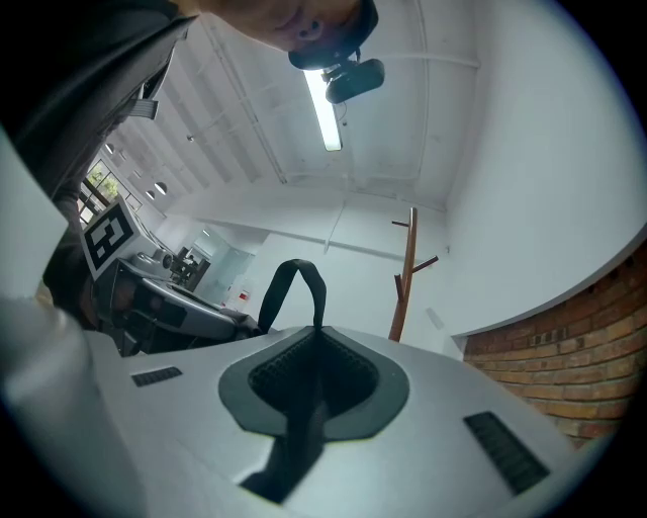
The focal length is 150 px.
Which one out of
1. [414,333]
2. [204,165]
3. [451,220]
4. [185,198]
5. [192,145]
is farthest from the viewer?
[185,198]

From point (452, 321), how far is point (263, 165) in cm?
387.2

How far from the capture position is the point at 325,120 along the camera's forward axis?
1.33m

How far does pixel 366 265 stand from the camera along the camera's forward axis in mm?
1667

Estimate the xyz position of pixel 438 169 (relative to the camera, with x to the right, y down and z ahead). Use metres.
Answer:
(1.398, -1.023, 1.438)

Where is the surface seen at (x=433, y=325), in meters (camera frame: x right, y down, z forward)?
(1.025, 0.636, 1.157)

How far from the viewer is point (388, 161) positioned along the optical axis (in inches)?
68.66

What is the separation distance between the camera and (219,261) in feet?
13.39

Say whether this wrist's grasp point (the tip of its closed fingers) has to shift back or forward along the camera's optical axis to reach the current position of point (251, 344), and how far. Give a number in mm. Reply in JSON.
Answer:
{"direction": "back", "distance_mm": 31}

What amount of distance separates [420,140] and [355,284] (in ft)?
5.97

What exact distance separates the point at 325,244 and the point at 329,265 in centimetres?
30.8

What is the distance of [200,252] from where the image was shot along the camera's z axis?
3857 mm

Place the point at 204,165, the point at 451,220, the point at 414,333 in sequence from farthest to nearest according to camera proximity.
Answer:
the point at 204,165
the point at 451,220
the point at 414,333

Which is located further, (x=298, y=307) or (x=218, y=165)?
(x=218, y=165)

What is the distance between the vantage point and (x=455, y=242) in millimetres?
1318

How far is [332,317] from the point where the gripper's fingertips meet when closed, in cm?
148.4

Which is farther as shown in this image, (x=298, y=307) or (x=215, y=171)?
(x=215, y=171)

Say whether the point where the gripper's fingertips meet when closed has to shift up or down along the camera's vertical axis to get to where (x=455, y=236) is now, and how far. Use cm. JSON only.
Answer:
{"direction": "up", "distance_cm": 25.7}

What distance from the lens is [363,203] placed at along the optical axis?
211.5cm

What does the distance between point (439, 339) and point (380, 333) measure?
526 millimetres

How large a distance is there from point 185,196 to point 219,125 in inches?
125.75

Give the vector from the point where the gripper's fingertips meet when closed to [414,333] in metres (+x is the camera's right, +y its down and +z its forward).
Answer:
(0.854, 0.647, 1.071)

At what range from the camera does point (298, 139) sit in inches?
84.32

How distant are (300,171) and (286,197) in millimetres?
593

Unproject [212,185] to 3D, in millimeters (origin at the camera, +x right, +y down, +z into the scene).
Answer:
(-3083, -1998, 3685)

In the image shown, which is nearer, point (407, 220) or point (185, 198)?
point (407, 220)

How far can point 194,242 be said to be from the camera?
356.6 centimetres
